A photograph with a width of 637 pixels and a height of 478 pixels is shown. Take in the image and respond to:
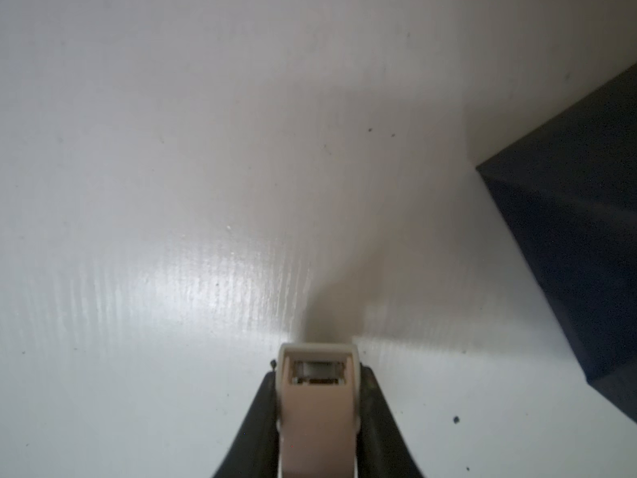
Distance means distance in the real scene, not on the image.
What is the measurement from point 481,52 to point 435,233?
0.06 meters

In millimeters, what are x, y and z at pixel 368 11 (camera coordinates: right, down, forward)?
(16, -69, 87)

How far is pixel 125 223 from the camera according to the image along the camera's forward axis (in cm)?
10.3

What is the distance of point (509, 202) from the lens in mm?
93

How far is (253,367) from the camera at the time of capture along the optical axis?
0.12m

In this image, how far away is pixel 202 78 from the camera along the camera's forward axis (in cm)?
9.1

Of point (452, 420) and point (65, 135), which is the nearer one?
point (65, 135)

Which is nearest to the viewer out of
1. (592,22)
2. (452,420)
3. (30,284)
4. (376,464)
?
(376,464)

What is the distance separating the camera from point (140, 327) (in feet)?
0.38

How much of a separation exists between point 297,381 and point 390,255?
0.187 ft

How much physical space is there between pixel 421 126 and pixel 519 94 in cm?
3.3

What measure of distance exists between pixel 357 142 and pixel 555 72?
0.222 ft

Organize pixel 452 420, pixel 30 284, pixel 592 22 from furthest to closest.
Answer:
pixel 452 420 → pixel 30 284 → pixel 592 22

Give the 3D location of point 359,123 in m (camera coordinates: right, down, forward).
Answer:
(0.015, -0.038, 0.096)

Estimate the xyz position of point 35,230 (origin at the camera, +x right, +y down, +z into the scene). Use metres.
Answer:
(-0.111, -0.003, 0.104)

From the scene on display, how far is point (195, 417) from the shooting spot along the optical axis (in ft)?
0.43

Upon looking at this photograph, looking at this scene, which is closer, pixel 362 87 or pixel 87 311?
pixel 362 87

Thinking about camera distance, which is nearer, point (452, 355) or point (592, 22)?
point (592, 22)

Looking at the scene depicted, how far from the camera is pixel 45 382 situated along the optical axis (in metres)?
0.12

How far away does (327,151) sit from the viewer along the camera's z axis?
0.10 m

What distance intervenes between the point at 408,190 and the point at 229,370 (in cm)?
10.6

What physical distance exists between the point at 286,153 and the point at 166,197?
4.8 centimetres

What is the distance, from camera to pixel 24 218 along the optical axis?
0.336 feet
